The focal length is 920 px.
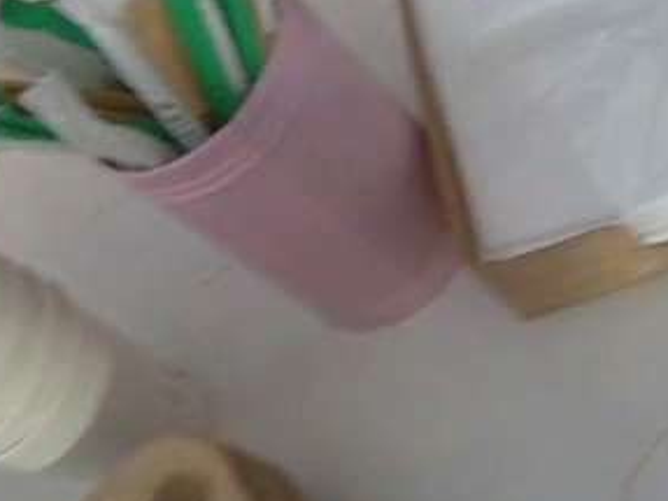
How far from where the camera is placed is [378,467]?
1.344 feet

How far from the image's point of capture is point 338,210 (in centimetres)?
37.0

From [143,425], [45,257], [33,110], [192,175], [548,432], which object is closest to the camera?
[33,110]

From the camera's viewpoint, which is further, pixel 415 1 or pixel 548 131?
pixel 415 1

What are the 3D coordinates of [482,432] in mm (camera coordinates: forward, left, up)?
(390, -61, -75)

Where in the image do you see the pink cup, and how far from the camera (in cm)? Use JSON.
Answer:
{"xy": [301, 185], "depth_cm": 35.2}

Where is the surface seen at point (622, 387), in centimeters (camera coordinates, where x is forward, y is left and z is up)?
(36.6, -11.1, -5.3)

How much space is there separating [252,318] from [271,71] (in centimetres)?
20.3

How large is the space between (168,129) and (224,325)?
0.190m

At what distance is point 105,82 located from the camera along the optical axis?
13.32 inches

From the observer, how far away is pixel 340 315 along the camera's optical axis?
0.437 metres

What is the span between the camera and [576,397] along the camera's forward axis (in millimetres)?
375

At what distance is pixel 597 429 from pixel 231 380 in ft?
0.626

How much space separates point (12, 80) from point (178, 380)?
0.190 metres

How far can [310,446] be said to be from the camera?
0.434m

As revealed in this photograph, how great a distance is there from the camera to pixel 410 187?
383 mm

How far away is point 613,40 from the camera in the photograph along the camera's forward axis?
0.378m

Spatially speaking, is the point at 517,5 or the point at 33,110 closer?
the point at 33,110
